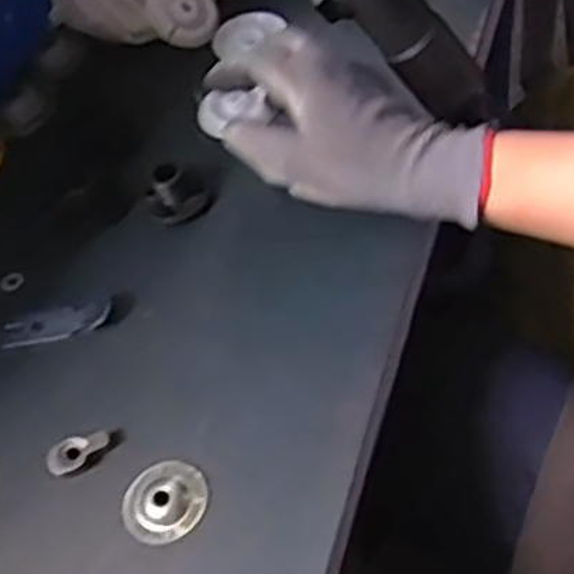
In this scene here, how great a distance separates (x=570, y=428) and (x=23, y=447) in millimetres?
309

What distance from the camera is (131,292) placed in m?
0.502

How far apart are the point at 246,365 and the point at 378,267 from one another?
0.090 meters

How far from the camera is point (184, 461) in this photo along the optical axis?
1.445 feet

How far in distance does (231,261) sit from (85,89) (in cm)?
17.8

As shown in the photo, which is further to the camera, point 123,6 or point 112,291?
point 123,6

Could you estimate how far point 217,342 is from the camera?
18.89 inches

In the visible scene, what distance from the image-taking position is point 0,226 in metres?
0.545

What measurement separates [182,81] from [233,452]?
0.264 m

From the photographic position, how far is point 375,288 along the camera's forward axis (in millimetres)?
471

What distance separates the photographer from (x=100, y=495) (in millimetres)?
441

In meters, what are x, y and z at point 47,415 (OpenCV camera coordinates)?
(-0.122, 0.066, 0.468)

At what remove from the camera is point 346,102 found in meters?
0.441

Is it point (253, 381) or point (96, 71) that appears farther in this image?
point (96, 71)

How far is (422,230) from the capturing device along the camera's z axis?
47.2 centimetres

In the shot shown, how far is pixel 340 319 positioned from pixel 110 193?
170 millimetres

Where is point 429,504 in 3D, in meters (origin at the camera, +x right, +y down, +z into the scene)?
(0.093, 0.140, 0.554)

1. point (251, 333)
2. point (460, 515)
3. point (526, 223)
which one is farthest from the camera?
point (460, 515)

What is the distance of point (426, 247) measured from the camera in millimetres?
472

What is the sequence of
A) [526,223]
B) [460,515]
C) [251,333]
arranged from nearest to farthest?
1. [526,223]
2. [251,333]
3. [460,515]

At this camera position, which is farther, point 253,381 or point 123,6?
point 123,6

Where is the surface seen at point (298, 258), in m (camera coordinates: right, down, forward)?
(0.007, -0.016, 0.495)

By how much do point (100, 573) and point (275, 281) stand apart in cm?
17.4
